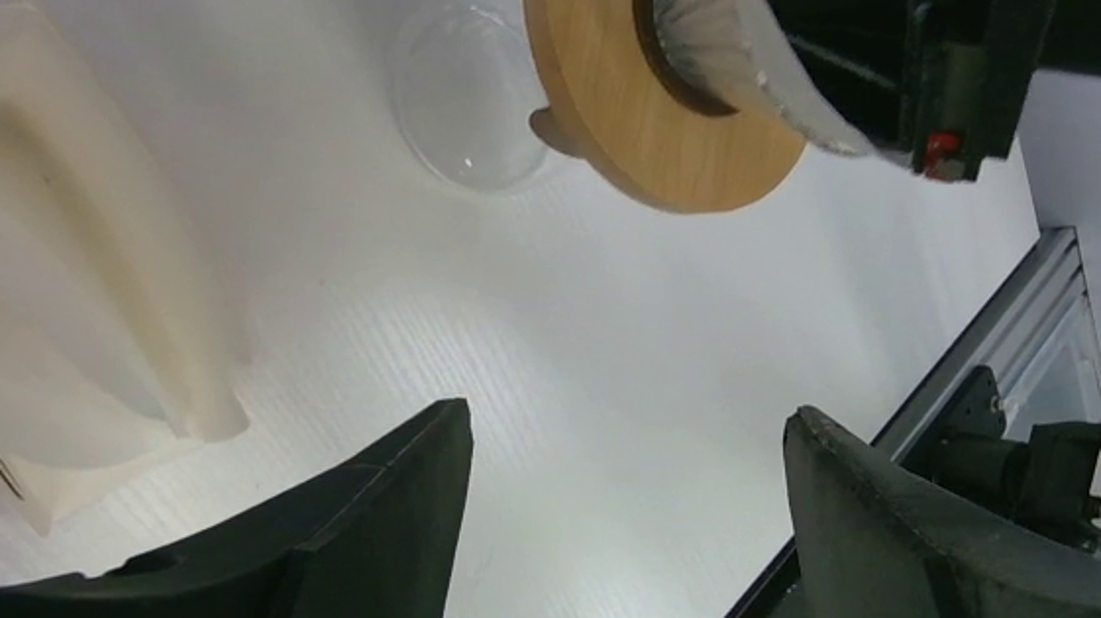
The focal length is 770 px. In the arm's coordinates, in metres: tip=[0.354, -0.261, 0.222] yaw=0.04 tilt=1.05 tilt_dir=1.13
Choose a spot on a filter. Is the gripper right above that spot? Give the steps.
Filter: pixel (736, 12)
Going straight down, the gripper lands at: (317, 378)
Error right in the image ≈ 0.040 m
Error up in the image ≈ 0.093 m
Image right, in the arm's axes = (cos(yaw), sin(yaw)) = (cos(0.04), sin(0.04)) = (0.999, 0.040)
Image up, in the arm's axes = (-sin(yaw), cos(yaw)) = (-0.040, 0.999)
Move = error right × image right + error up × image up = 0.040 × (0.999, 0.040) + 0.093 × (-0.040, 0.999) = (0.036, 0.095) m
Target = tip + move = (0.354, -0.261) + (0.036, 0.095) = (0.390, -0.166) m
Length of the move = √(0.036² + 0.095²) = 0.102 m
Lined up (within 0.02 m)? 0.102 ≥ 0.02, so no
